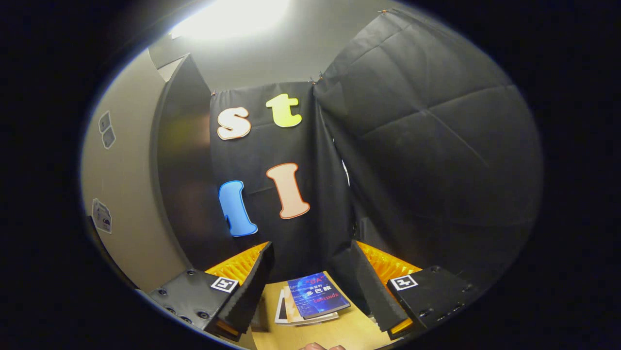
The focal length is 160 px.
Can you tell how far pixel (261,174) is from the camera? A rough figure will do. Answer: It's roughly 75 cm from the lens.
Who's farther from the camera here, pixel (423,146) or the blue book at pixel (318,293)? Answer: The blue book at pixel (318,293) is farther.
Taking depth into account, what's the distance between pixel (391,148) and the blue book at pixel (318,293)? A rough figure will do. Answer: approx 64 cm
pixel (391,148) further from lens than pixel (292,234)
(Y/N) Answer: N
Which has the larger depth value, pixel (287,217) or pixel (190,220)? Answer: Pixel (287,217).
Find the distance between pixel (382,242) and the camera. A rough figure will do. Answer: Roughly 63 cm from the viewpoint.
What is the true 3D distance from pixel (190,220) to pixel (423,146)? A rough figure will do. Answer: I get 62 cm.
